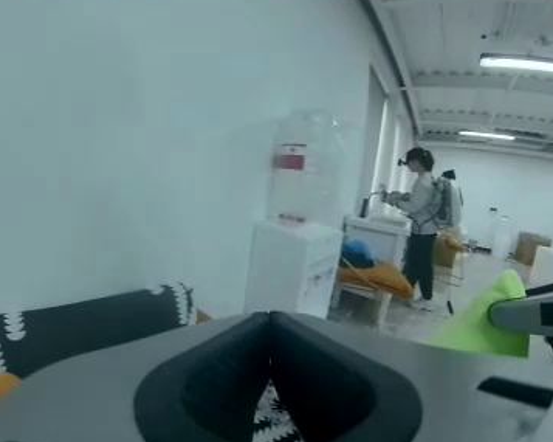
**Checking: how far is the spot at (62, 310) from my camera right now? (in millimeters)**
440 millimeters.

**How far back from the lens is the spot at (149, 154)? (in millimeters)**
587 millimeters.

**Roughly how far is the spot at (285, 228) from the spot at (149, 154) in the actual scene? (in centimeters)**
56.4 centimeters.

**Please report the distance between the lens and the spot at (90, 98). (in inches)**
16.6 inches.

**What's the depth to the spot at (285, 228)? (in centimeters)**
93.3 centimeters.

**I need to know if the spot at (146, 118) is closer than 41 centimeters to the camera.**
No.

